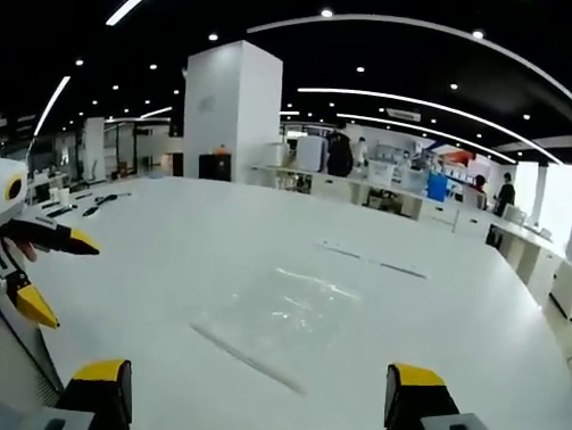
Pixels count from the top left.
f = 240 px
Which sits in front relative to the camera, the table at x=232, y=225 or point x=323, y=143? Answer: the table at x=232, y=225
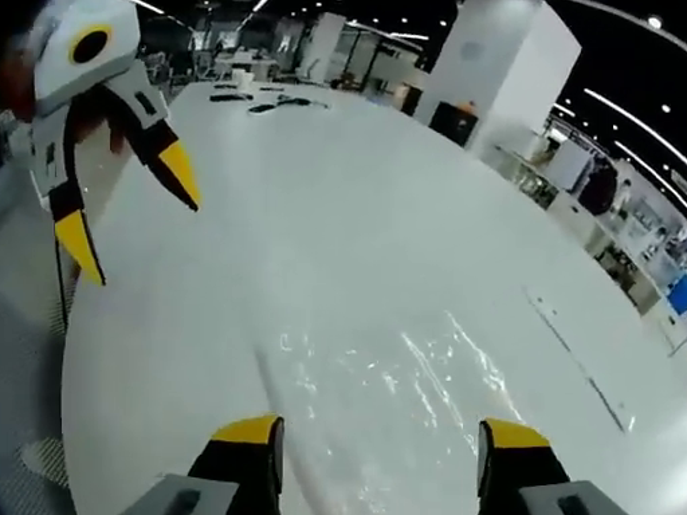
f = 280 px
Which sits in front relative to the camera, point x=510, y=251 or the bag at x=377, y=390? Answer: the bag at x=377, y=390
